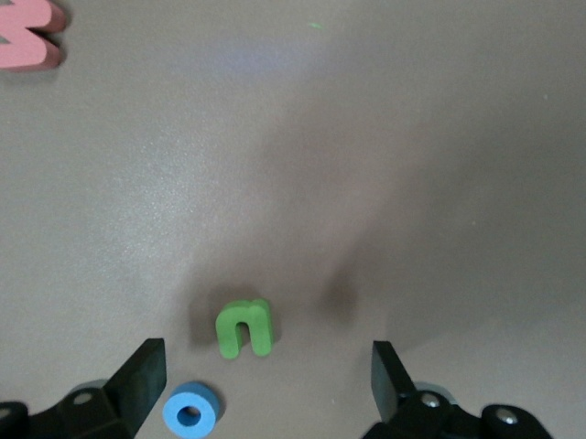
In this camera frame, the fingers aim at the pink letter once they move up.
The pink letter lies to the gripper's left.
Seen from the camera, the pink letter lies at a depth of 13.7 centimeters.
